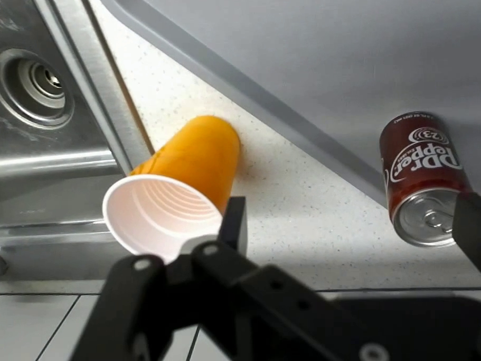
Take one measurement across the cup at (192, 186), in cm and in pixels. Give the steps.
True span ≈ 12.6 cm
Opposite edges: (122, 245), (239, 148)
Span in the image = √((239 - 122)² + (245 - 148)²) = 152 px
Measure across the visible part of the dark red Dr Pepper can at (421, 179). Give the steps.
True span ≈ 5.2 cm
Opposite edges: (386, 185), (465, 173)
Span in the image = √((465 - 386)² + (185 - 173)²) = 80 px
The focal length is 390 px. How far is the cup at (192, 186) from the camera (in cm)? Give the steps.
Distance from the camera = focal length × true span / span in the image = 390 × 12.6 / 152 = 32.3 cm
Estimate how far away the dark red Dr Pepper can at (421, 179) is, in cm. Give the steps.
Distance from the camera = focal length × true span / span in the image = 390 × 5.2 / 80 = 25.4 cm
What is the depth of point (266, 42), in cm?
30.7
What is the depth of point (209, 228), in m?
0.329
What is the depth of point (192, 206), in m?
0.334
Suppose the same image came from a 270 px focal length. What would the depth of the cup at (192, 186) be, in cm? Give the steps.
Distance from the camera = focal length × true span / span in the image = 270 × 12.6 / 152 = 22.4 cm
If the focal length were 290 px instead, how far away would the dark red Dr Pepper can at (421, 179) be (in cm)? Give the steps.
Distance from the camera = focal length × true span / span in the image = 290 × 5.2 / 80 = 18.9 cm
